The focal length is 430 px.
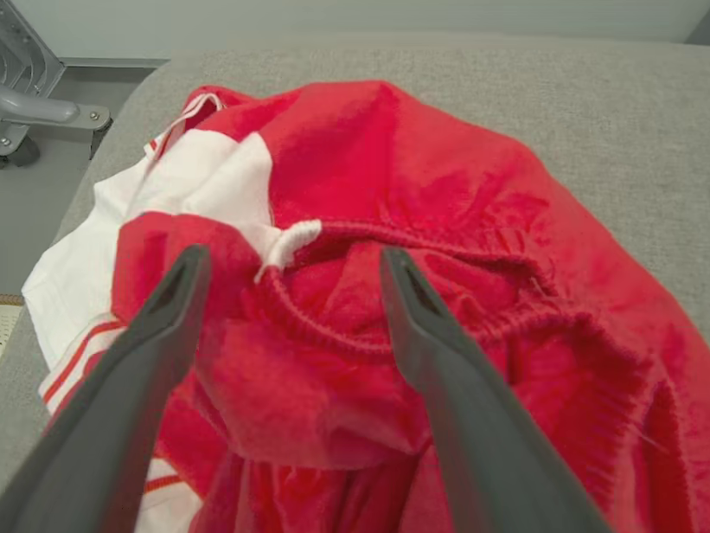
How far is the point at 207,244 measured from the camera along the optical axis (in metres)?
0.103

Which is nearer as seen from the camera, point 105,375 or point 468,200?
point 105,375

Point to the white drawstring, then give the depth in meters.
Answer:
(291, 241), 0.113 meters

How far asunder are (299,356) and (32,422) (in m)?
0.176

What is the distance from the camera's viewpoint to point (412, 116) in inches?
6.06

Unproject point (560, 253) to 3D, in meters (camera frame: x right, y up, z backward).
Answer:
(0.063, 0.005, -0.142)

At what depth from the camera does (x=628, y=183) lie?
0.684 feet

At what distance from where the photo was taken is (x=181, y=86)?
27.2 cm

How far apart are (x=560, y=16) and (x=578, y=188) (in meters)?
0.424

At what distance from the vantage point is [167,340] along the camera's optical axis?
2.98 inches

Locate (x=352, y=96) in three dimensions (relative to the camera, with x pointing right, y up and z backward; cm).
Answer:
(-0.1, 6.0, -14.8)

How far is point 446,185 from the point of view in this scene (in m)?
0.145

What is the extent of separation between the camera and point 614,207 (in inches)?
8.01

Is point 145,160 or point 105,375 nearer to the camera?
point 105,375

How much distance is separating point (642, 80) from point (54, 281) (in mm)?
338

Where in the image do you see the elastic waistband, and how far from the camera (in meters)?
[335, 340], 0.104 meters

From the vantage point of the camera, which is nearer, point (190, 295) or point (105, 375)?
point (105, 375)

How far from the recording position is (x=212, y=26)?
0.586m

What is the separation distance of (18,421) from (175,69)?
0.805 feet
